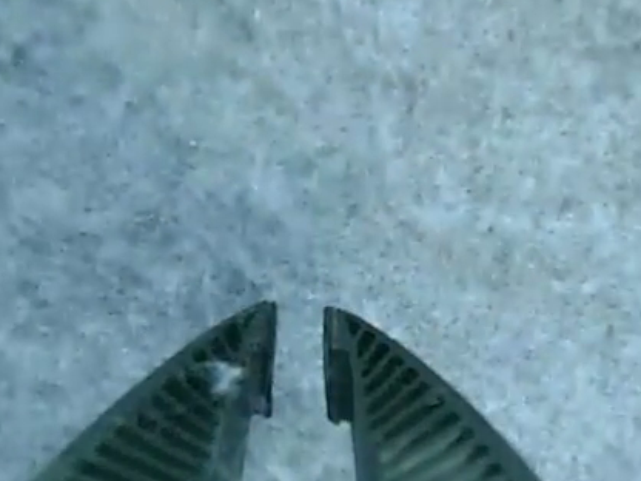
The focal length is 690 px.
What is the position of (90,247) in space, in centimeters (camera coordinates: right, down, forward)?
(-4.3, 0.1, 13.3)

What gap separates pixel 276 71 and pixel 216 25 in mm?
15

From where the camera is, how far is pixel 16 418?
0.131 meters

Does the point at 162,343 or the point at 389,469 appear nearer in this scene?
the point at 389,469

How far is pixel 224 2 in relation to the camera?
137 mm

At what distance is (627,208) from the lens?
0.139 metres

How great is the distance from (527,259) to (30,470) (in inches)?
3.98

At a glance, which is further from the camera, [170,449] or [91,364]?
[91,364]

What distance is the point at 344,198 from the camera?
0.447 ft

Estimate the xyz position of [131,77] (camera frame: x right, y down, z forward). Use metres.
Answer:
(-0.037, -0.032, 0.135)

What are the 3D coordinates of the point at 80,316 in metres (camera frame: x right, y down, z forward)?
(-0.044, 0.014, 0.133)

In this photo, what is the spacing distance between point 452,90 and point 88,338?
0.279 feet

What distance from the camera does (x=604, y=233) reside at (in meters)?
0.139

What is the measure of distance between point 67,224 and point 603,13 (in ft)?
0.380

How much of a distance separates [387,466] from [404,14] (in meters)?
0.089

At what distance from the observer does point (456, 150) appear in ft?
0.452

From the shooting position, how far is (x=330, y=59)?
0.137 metres

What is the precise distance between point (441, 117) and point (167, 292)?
0.209 ft

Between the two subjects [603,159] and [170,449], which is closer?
[170,449]

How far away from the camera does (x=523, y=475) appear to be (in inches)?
3.47

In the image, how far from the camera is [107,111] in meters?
0.135
